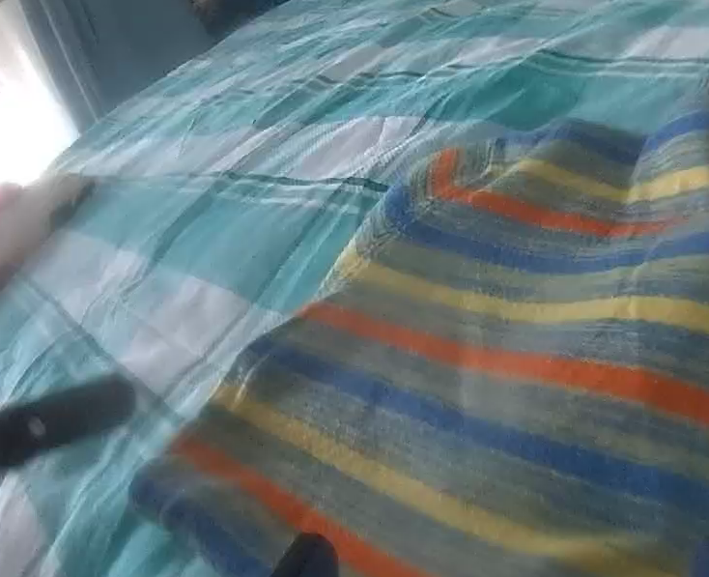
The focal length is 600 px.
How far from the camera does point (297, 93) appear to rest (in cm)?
59.7

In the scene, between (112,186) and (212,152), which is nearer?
(212,152)

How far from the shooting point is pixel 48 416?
171mm

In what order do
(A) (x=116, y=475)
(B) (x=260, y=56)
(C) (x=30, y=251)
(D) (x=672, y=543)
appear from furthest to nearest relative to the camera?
(B) (x=260, y=56), (C) (x=30, y=251), (A) (x=116, y=475), (D) (x=672, y=543)

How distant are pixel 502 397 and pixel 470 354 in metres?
0.025

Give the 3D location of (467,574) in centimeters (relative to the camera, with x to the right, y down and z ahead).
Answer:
(2.6, 7.0, 13.3)

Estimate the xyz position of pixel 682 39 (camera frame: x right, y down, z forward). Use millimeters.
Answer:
(208, -181, 337)

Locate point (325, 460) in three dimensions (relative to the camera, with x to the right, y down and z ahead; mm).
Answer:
(-10, 53, 182)

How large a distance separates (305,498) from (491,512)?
2.34 inches

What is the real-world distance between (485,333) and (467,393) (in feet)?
0.088

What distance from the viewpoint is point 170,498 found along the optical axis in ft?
0.614

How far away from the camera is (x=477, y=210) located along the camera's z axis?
25.3 centimetres

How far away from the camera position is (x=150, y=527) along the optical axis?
0.220 m

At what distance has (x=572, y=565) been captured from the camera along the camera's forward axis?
0.399ft

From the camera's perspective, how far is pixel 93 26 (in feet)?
5.717

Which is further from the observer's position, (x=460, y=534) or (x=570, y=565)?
(x=460, y=534)

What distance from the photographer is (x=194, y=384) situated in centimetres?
28.0

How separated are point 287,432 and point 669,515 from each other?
0.409 feet

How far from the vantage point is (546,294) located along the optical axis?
0.200m

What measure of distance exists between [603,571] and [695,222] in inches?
4.75

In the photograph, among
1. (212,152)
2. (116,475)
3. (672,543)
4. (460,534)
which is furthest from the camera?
(212,152)

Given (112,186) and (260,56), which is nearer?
(112,186)

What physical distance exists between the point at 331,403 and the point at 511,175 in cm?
13.4
